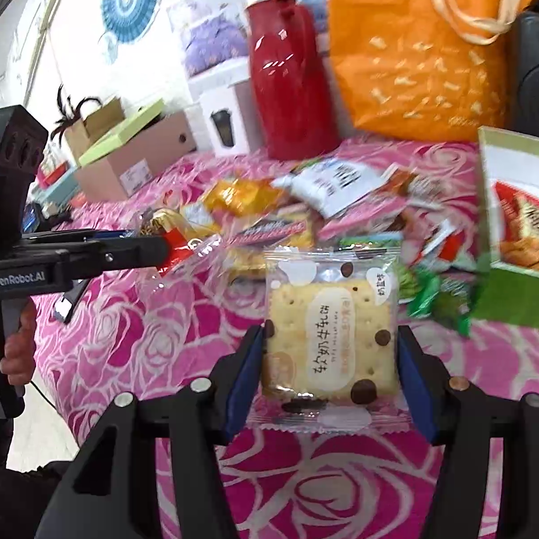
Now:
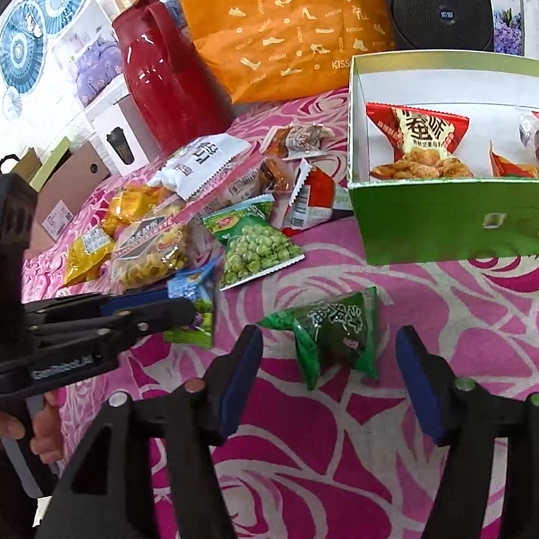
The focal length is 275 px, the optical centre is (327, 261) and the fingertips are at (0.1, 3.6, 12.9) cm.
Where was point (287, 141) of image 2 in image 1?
[411, 187]
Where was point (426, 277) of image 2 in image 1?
[509, 336]
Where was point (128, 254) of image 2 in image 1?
[246, 245]
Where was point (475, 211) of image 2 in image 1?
out of view
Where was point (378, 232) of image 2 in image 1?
[490, 297]
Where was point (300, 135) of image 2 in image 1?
[425, 185]
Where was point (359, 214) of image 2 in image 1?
[486, 284]
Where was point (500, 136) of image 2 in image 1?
out of view
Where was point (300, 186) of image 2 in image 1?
[438, 242]
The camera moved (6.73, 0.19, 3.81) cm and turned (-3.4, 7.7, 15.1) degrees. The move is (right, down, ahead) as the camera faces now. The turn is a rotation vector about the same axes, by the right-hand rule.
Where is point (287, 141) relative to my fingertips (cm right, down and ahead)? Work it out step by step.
Match in image 1: (411, 187)
Lens distortion: too large to triangulate
Depth by eye ≈ 25.1 cm
Right of the camera ≈ -3.9 cm
Down from the camera ≈ -11.8 cm
Offset = (right, down, depth) − fingertips = (-3.9, -11.8, 25.1) − (0.1, 3.6, 12.9) = (-4.0, -15.4, 12.2) cm
Is that point where the fingertips would close? no
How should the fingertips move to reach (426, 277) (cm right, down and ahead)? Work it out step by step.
Match in image 1: (509, 336)
Lens distortion: too large to triangulate
Depth by eye ≈ 15.4 cm
Right of the camera ≈ 5.8 cm
Down from the camera ≈ 0.9 cm
Offset = (right, down, depth) − fingertips = (5.8, 0.9, 15.4) − (0.1, 3.6, 12.9) = (5.7, -2.7, 2.5) cm
Is that point where the fingertips would close? no
